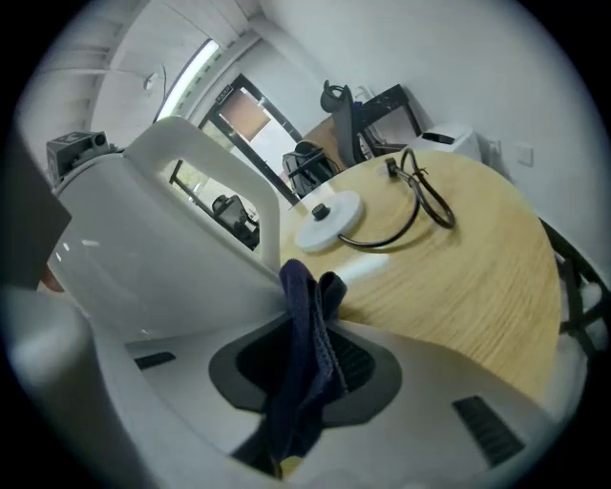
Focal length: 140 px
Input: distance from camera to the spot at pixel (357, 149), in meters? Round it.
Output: 0.75 m
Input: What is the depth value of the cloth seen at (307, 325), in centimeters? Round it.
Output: 9 cm
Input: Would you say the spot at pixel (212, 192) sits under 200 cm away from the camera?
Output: no
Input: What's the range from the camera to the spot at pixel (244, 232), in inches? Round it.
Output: 70 in
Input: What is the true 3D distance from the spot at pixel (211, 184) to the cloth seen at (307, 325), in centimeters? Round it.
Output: 354 cm
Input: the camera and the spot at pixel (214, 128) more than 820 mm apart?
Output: yes
